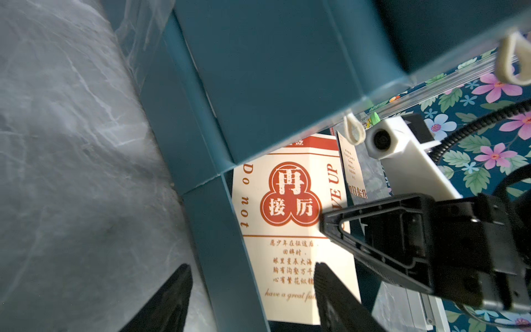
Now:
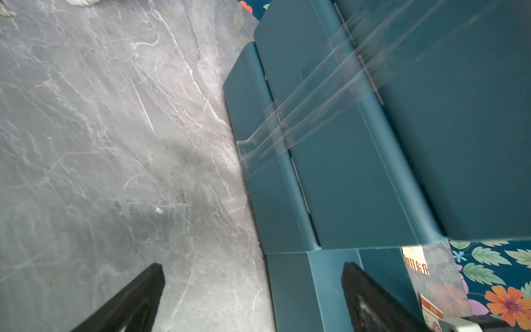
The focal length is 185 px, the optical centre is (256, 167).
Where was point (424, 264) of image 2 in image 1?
[363, 189]
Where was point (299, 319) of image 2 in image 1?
[223, 265]
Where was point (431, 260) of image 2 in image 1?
[369, 188]
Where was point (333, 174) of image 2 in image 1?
[234, 25]
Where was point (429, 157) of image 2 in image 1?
out of view
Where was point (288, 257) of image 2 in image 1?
[203, 191]
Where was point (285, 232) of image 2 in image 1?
[192, 157]
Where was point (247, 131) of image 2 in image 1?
[122, 12]
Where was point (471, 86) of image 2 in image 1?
out of view
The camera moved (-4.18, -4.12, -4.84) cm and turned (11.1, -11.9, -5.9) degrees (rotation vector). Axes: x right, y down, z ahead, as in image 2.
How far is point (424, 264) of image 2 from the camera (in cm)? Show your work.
Same point in image 1: (363, 189)
Lens distortion: small, but non-square pixels can throw off triangulation
Depth ≈ 42.4 cm
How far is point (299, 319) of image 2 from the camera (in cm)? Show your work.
Same point in image 1: (223, 265)
Lens distortion: small, but non-square pixels can throw off triangulation
Depth ≈ 15.9 cm
